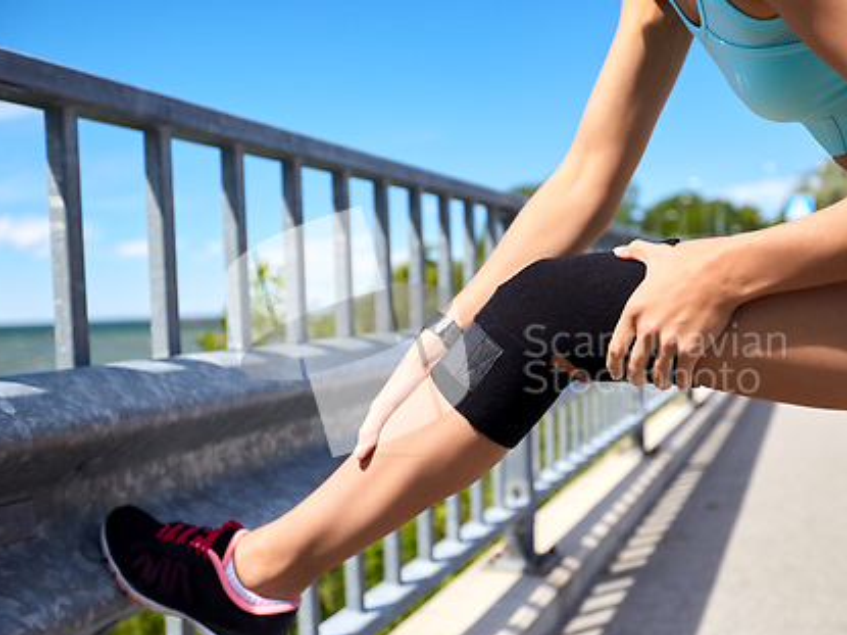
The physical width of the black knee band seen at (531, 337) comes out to 140 mm.
